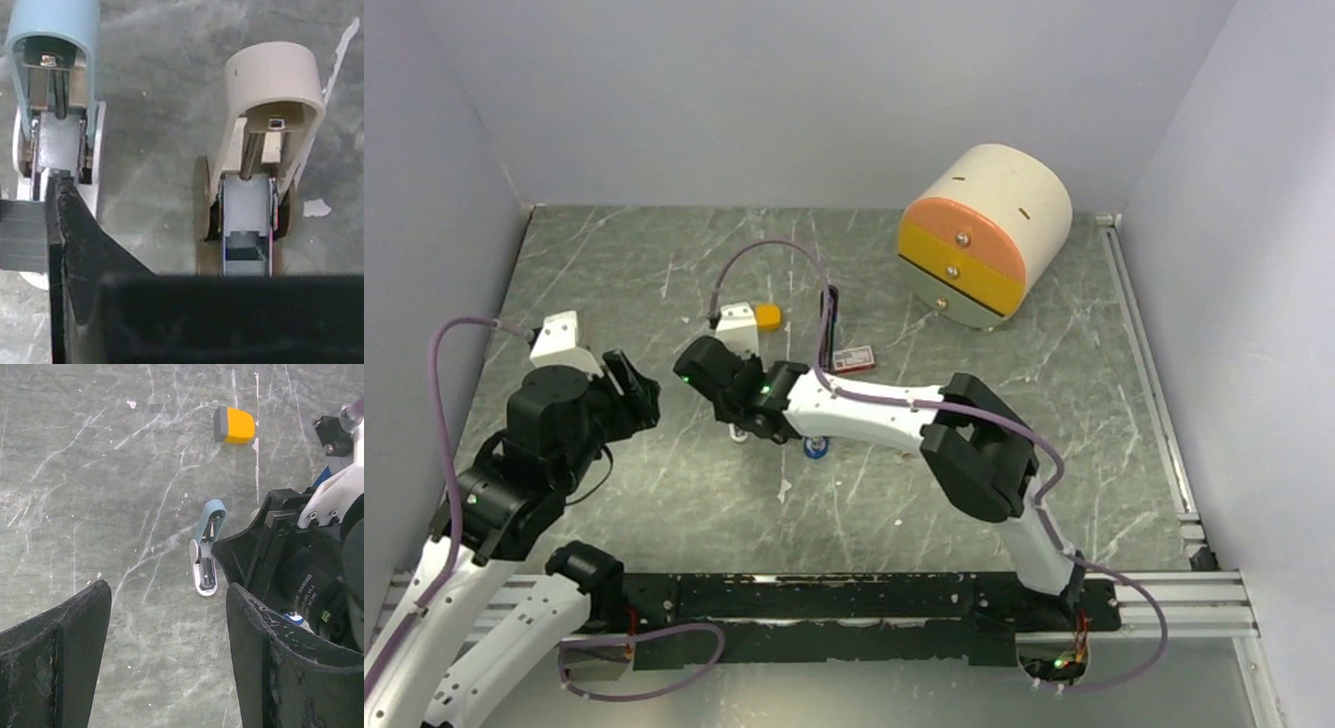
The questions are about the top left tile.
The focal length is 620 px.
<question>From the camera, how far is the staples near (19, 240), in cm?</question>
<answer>15.3 cm</answer>
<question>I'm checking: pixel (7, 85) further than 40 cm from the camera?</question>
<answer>no</answer>
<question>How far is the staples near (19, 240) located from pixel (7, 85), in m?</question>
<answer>0.074 m</answer>
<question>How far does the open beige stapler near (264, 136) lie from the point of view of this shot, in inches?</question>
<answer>6.4 in</answer>
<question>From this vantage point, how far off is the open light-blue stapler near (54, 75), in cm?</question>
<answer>15.4 cm</answer>
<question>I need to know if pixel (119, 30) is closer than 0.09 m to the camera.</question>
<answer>no</answer>
